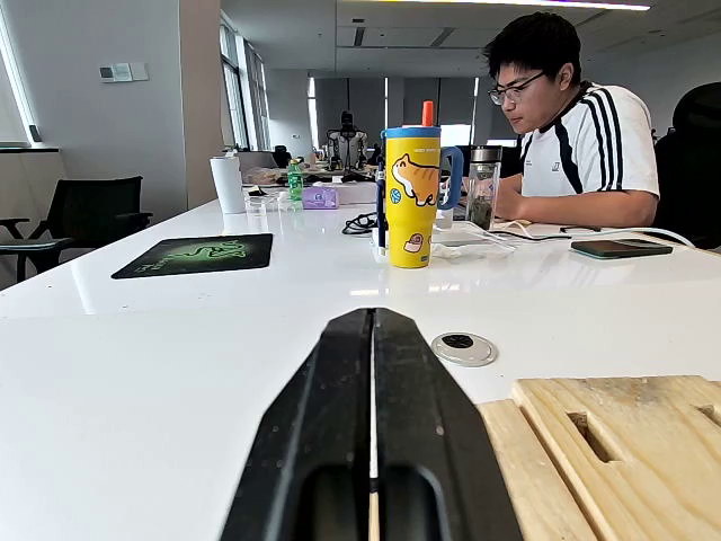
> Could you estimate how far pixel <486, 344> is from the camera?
30.7 cm.
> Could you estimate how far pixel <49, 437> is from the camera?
22.1 cm.
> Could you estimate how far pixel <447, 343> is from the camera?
31.1 cm.
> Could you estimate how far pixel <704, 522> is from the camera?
13.2 cm.
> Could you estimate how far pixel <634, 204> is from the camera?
74.9 cm.
